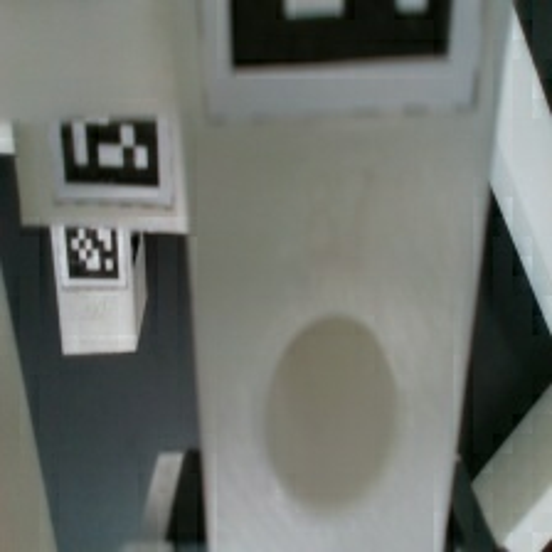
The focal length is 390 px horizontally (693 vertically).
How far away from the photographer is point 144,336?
0.205 metres

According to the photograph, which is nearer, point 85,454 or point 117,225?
point 117,225

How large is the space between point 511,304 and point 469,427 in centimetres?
4.9

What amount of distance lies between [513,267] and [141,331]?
20.2cm

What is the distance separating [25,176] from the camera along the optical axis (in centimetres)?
8.5

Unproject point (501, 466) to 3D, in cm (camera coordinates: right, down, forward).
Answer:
(13.3, 6.6, 23.5)

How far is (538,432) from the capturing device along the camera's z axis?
0.231 meters

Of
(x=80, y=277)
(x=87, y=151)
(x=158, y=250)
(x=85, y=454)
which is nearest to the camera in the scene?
(x=87, y=151)

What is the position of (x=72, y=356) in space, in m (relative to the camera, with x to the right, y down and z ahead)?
(-0.108, 0.025, 0.205)

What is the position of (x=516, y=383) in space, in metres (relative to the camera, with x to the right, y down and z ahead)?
(0.140, 0.037, 0.232)

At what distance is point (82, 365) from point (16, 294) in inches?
1.44

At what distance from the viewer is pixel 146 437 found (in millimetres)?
220

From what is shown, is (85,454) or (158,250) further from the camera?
(85,454)

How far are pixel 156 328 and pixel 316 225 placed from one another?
16.4 centimetres

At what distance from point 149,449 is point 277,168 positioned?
193 mm

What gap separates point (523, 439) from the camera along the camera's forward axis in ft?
0.766

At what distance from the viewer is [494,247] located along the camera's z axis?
21.0cm

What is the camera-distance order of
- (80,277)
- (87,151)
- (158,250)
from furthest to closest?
1. (158,250)
2. (80,277)
3. (87,151)

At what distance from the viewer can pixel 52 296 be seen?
196 millimetres

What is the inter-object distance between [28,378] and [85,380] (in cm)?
2.8

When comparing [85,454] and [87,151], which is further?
[85,454]

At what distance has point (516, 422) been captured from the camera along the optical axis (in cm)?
23.9

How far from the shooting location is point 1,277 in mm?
189
